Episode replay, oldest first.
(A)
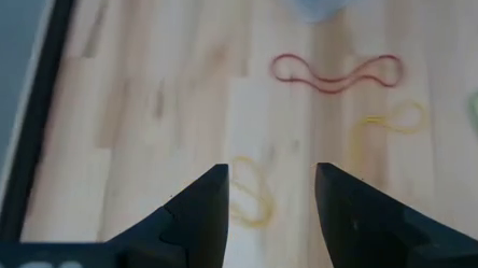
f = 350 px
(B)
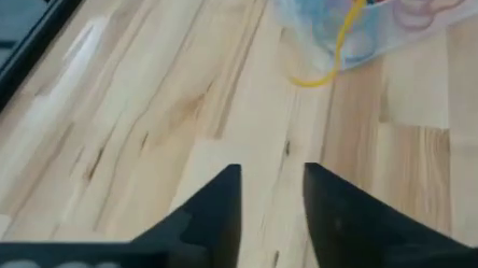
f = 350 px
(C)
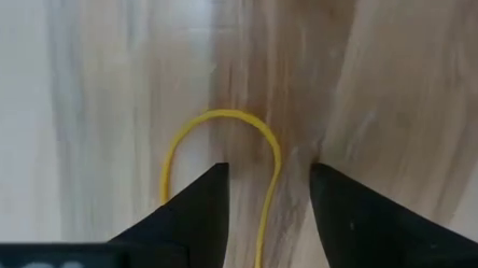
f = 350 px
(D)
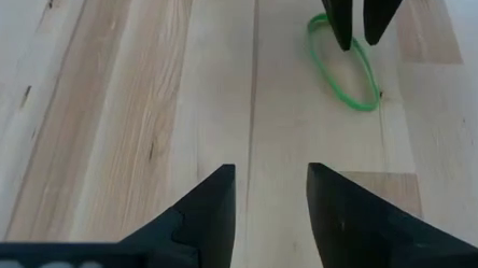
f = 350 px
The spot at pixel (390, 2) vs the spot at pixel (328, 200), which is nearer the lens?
spot at pixel (328, 200)
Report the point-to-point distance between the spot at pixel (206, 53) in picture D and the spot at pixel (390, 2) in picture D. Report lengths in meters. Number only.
0.112
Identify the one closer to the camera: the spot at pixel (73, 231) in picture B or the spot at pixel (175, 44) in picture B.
spot at pixel (73, 231) in picture B
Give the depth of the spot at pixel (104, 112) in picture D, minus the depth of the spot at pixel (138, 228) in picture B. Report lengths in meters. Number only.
-0.040
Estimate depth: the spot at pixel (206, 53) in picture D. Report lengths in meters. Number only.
0.223
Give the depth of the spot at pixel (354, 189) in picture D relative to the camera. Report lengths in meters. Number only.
0.086
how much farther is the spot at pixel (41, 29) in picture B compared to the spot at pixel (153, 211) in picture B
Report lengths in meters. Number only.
0.145
